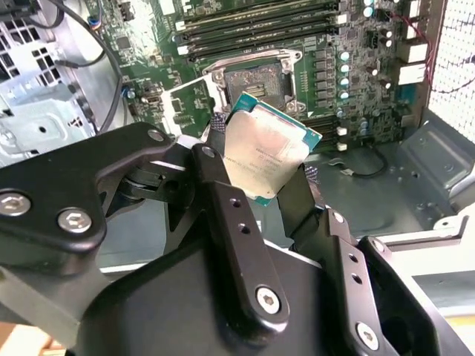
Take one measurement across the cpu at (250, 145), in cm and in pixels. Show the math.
Actual size ≈ 4.1 cm
Edge pixels: (225, 131), (295, 171)
Size in pixels = √((295 - 225)² + (171 - 131)²) = 81 px
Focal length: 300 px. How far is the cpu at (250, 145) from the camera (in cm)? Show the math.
Distance = focal length · actual size / size in pixels = 300 · 4.1 / 81 = 15.2 cm
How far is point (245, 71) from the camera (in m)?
0.302
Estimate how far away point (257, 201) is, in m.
0.164
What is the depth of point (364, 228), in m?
0.254
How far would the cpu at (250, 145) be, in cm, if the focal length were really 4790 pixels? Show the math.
Distance = focal length · actual size / size in pixels = 4790 · 4.1 / 81 = 242.5 cm
